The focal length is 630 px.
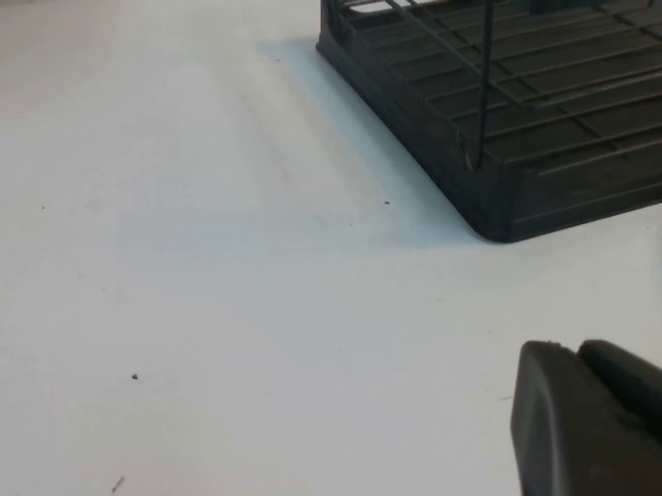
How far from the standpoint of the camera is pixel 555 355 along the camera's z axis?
0.360 feet

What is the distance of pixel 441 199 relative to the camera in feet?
1.279

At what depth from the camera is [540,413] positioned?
3.88 inches

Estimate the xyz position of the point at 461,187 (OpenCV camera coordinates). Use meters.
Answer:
(0.076, -0.040, 0.374)

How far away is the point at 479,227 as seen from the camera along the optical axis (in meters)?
0.362

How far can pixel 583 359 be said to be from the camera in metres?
0.109

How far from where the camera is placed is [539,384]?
0.333 ft

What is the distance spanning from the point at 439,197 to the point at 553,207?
0.233 feet

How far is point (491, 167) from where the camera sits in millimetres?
340

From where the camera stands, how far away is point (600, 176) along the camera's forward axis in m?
0.346

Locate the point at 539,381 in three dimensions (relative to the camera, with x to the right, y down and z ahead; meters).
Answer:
(0.033, 0.021, 0.102)

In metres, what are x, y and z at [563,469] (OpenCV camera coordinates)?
(0.028, 0.026, 0.077)

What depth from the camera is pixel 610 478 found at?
7.4cm
